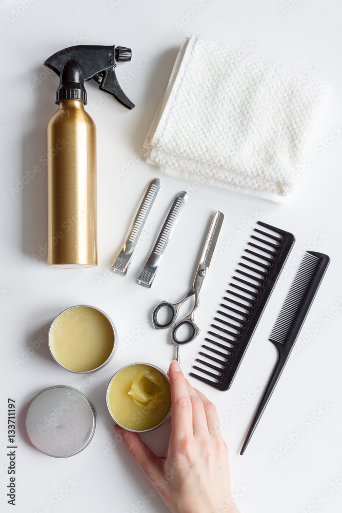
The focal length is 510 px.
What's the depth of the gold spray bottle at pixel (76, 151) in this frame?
Somewhere near 50.1 cm.
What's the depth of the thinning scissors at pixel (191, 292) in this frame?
Somewhere near 54.0 cm.
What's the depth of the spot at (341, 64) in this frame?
Somewhere near 54.5 cm.
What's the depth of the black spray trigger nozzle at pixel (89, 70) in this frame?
Somewhere near 51.3 cm.
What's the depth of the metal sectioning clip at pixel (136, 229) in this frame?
Somewhere near 54.1 cm.
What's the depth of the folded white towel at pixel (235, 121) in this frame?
Somewhere near 51.6 cm.
